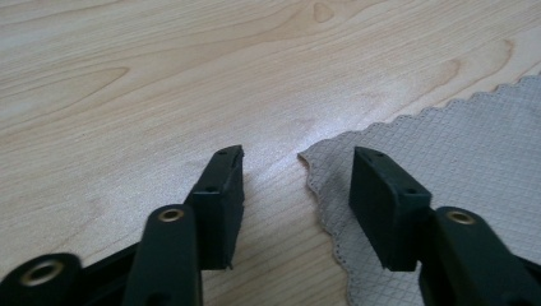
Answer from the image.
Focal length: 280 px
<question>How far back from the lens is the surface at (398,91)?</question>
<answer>Close to 0.130m.</answer>
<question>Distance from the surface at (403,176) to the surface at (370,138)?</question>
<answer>I'd say 0.048m.</answer>
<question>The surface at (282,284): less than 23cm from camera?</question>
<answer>Yes</answer>
